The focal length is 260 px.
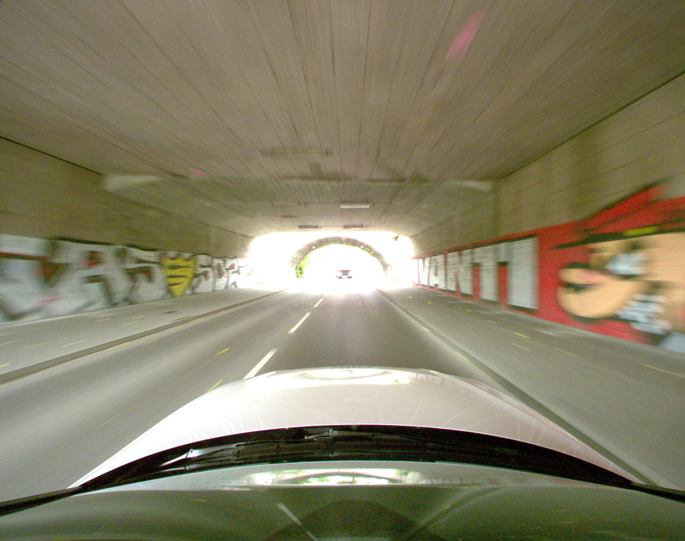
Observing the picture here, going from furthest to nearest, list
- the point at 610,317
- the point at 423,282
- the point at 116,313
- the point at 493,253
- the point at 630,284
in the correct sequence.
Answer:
the point at 423,282
the point at 493,253
the point at 116,313
the point at 610,317
the point at 630,284

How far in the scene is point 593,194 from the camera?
5784 mm

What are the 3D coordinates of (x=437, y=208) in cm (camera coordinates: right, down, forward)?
(464, -305, 1316)

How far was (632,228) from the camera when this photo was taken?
195 inches

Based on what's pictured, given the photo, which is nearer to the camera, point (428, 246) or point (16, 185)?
point (16, 185)

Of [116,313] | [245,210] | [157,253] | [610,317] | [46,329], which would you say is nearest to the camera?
[610,317]

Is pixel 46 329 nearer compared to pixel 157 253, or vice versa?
pixel 46 329

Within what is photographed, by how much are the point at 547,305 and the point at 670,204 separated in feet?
11.2

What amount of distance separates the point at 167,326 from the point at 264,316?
264 centimetres

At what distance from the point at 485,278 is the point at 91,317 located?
13.5 m

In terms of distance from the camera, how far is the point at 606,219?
5486 mm

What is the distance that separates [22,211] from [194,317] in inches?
193

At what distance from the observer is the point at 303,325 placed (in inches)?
279

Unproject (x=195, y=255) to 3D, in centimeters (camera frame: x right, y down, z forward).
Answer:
(-837, -72, 1414)

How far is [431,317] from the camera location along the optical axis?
25.2 ft

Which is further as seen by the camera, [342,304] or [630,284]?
[342,304]

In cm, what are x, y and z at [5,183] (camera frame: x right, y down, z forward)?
(-844, -208, 634)

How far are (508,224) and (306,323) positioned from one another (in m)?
7.55

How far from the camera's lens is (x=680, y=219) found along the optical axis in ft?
14.0

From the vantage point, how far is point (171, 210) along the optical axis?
39.4 ft

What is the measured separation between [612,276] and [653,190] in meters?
1.71

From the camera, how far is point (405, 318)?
800 cm

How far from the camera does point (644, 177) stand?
478 centimetres
